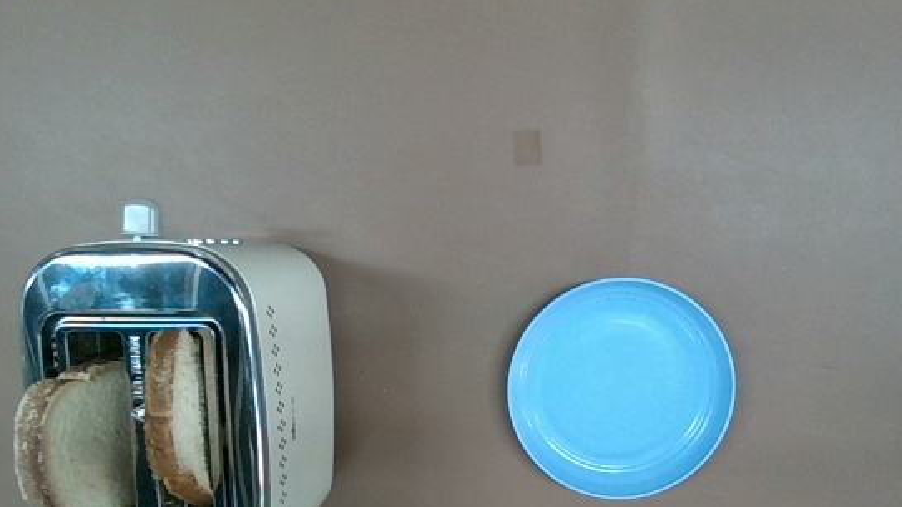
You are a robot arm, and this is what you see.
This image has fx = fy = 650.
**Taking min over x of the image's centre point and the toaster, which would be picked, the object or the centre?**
The object.

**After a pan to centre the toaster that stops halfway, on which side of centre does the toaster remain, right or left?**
Left.

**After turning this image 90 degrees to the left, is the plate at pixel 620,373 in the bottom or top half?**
Top.

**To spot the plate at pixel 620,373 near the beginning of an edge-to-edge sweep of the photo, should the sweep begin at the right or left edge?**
Right.

